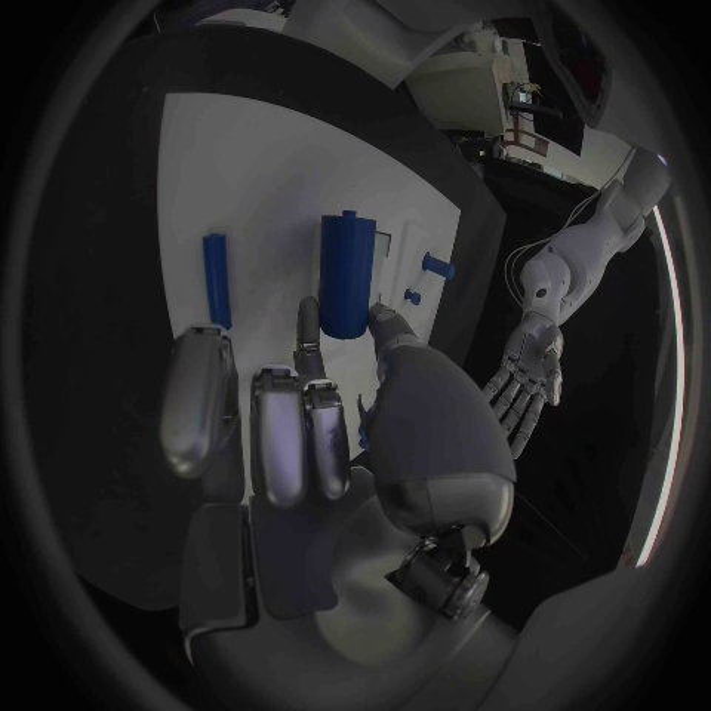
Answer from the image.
Prompt: Tell me if the spot at <385, 243> is nearer to the camera than 7.6 centimeters.
Response: no

Prompt: So how far away from us is the spot at <264, 147> in this picture, in centimetres?
Response: Approximately 9.5 centimeters.

Prompt: I'd like to know which is nearer the camera: the spot at <390, 182> or the spot at <239, 249>.
Response: The closer one is the spot at <239, 249>.

